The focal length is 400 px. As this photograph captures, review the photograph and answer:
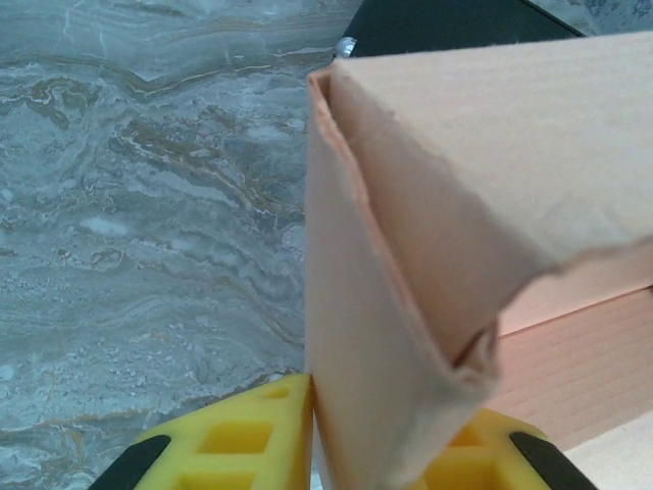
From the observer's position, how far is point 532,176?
50mm

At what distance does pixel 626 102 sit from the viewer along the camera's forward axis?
64mm

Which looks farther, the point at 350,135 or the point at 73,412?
the point at 73,412

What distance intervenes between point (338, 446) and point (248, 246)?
262mm

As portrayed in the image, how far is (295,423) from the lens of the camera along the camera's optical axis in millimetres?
68

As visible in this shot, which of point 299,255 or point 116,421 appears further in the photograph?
point 299,255

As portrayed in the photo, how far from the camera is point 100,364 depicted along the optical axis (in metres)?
0.273

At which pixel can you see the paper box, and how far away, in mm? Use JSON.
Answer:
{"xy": [459, 153], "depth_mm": 53}

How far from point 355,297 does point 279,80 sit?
0.372 m

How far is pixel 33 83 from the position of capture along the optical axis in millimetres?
323

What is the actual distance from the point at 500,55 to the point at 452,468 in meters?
0.070

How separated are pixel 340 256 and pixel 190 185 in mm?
294

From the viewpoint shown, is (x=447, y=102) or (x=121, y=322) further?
(x=121, y=322)

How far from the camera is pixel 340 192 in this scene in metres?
0.064

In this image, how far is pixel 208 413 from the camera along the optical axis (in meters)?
0.071

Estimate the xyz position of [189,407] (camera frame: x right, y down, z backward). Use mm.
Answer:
(-100, 114, -279)

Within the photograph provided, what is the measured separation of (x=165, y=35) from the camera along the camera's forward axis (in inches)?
14.66

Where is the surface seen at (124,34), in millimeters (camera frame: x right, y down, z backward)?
(-188, -193, -361)
